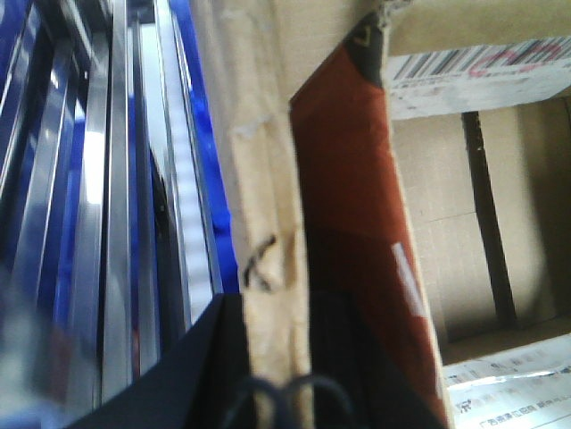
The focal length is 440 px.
Input: Find which of the barcode label near (x=482, y=67) and the box near (x=260, y=179) lies farther from the camera.
Output: The barcode label.
Input: Find which of the point at (x=449, y=333) and the red-brown carton near (x=357, y=232) lies farther from the camera.
Output: The point at (x=449, y=333).
Input: Find which of the point at (x=299, y=130) and the point at (x=500, y=307) lies farther from the camera.
Output: The point at (x=500, y=307).
Input: Find which of the point at (x=209, y=51) and the point at (x=111, y=379) lies farther from the camera.
Output: The point at (x=111, y=379).
Input: distance camera the point at (x=258, y=282)
Output: 3 inches.
